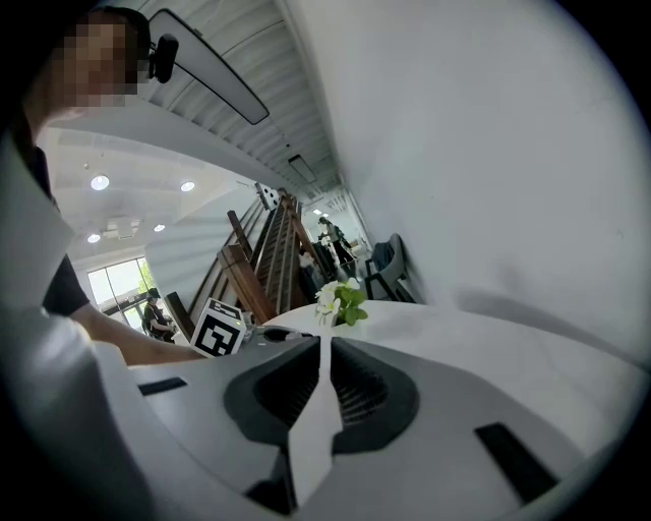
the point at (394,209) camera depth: 0.94 metres
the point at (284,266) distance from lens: 2.02 metres
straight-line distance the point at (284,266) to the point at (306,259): 0.71 metres
